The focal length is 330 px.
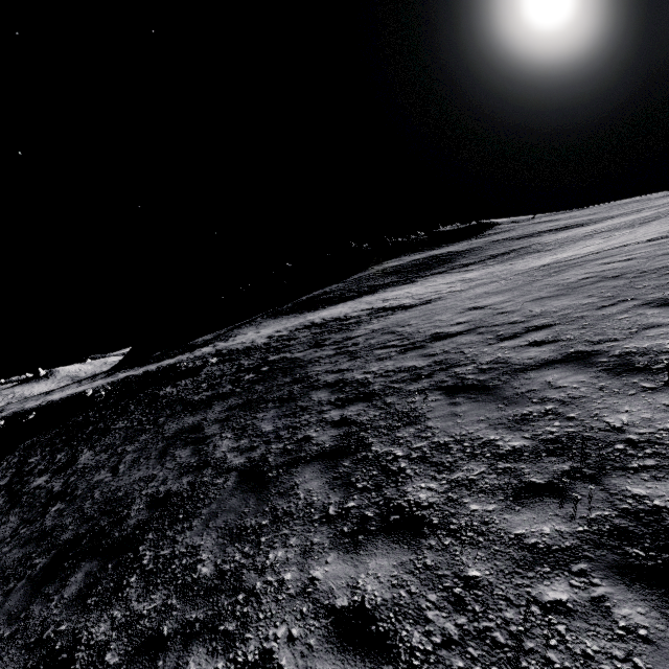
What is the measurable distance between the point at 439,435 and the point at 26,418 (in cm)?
3479

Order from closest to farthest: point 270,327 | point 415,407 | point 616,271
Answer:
point 415,407 < point 616,271 < point 270,327

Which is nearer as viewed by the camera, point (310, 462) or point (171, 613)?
point (171, 613)

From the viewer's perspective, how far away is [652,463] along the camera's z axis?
2.97m

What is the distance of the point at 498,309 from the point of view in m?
10.5

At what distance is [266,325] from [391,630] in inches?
1541

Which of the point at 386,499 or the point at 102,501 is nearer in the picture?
the point at 386,499

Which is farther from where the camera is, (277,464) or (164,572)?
(277,464)

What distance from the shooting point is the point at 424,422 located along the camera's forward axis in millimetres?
5363

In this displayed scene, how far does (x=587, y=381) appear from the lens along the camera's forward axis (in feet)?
15.2

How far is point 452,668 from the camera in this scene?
214cm

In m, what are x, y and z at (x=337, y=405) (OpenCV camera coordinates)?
(0.06, 1.65, 7.82)

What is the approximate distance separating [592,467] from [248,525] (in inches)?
167

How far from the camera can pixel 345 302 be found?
125 ft

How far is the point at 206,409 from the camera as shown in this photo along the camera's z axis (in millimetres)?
13727

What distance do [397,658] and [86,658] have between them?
366 centimetres

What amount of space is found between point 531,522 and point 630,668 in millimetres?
1111

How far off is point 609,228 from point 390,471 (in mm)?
33990

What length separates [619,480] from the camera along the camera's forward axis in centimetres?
295

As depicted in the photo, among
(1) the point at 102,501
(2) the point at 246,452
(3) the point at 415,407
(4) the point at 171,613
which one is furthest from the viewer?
(1) the point at 102,501

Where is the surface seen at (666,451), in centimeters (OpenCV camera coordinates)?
(301, 106, 304)

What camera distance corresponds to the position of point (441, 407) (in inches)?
222

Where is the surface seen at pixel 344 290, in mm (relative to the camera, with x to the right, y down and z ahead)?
(1396, -6246, 47031)
